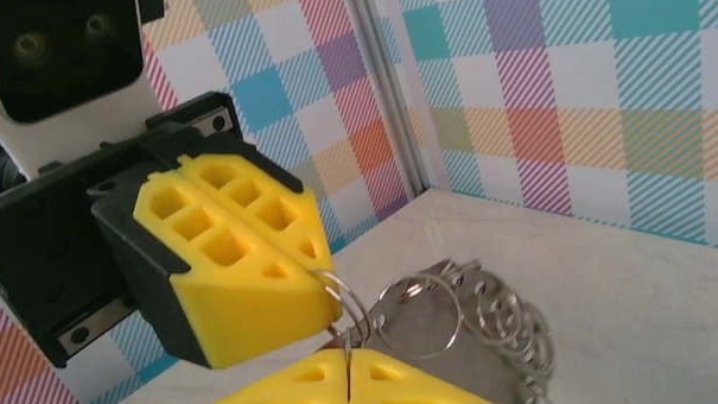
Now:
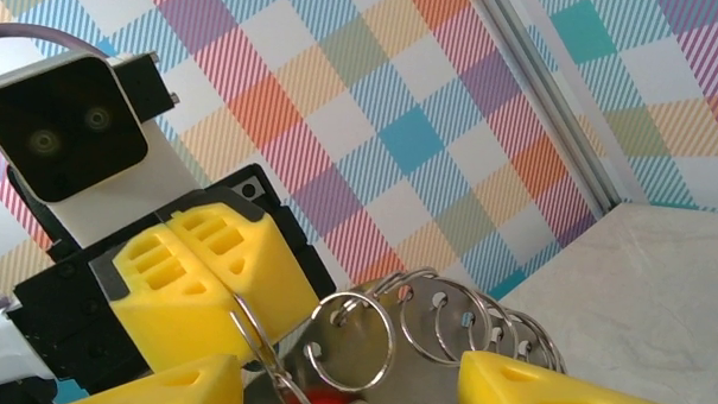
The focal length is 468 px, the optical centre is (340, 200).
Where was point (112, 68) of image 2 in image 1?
moved
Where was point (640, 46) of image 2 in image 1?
[468, 56]
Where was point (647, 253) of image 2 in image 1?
[447, 229]
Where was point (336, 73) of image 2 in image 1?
[197, 12]
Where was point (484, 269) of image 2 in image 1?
hidden
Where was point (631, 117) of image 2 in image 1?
[451, 115]
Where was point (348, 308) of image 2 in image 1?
moved
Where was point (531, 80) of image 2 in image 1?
[376, 67]
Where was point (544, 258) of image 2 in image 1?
[363, 229]
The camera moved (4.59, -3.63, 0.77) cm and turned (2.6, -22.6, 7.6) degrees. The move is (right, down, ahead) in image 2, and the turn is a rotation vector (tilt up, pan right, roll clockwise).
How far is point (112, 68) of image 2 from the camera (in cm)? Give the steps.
In image 1: it moved, so can't triangulate
Depth by eye ≈ 16.4 cm
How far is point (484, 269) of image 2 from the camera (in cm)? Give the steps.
In image 1: hidden, so can't triangulate
Depth by eye ≈ 83.0 cm
